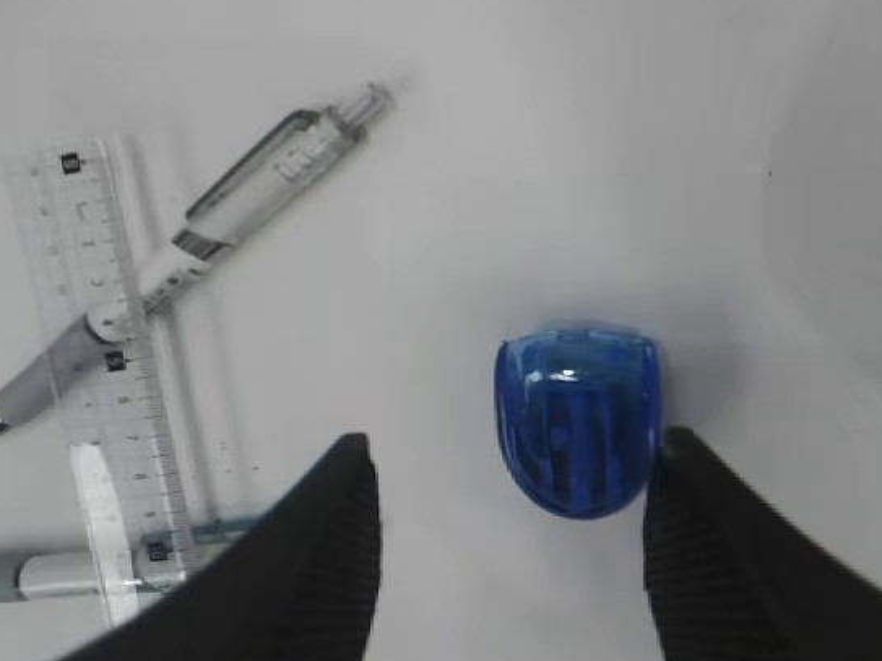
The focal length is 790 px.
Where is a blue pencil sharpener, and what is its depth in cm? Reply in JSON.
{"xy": [574, 390], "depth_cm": 17.4}
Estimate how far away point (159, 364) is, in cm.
21.1
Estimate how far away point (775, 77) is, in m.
0.17
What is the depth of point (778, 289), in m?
0.18
